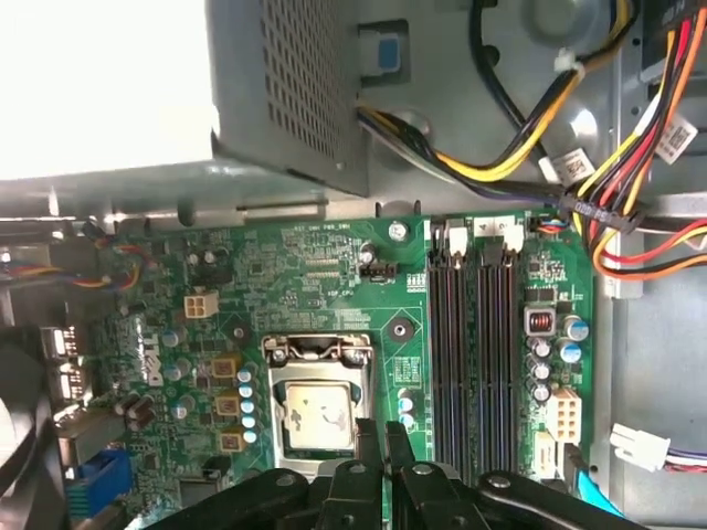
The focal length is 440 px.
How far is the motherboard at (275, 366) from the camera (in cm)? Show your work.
Physical span ≈ 22.2 cm
Edge pixels: (105, 384), (590, 334)
Span in pixels = √((590 - 105)² + (384 - 334)²) = 488 px
Depth = focal length · physical span / span in pixels = 440 · 22.2 / 488 = 20.0 cm
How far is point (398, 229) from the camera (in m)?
0.181
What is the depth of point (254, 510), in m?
0.092
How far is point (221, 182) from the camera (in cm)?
8.0
